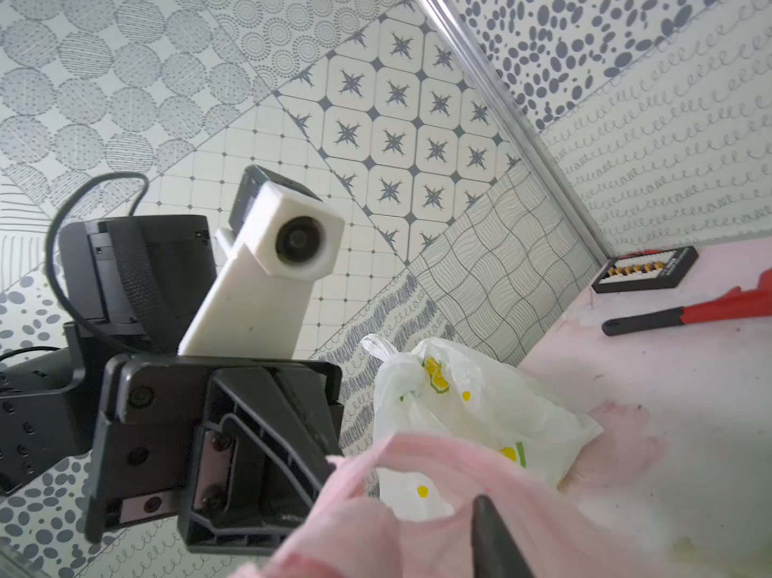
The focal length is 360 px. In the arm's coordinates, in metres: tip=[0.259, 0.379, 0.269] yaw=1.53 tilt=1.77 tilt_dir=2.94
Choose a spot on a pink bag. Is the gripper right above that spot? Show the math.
Pink bag: at (367, 563)
Going straight down, the gripper lands: below the picture
Offset right in the picture ≈ -0.003 m
Offset up in the picture ≈ -0.021 m, after correcting for the viewing angle (in raw pixels, the point is above the landing spot)
Picture right, in the arm's axes = (cos(yaw), sin(yaw)) = (cos(1.53), sin(1.53)) = (0.041, 0.999)
Picture up, in the arm's axes = (-sin(yaw), cos(yaw)) = (-0.999, 0.041)
Move = offset right × picture right + offset up × picture up = -0.003 × (0.041, 0.999) + (-0.021) × (-0.999, 0.041) = (0.021, -0.004) m
Goal = tip + move = (0.259, 0.379) + (0.021, -0.004) = (0.280, 0.375) m
Distance to move = √(0.021² + (-0.004)²) = 0.021 m
Lined up (within 0.02 m)? 0.021 ≥ 0.02, so no
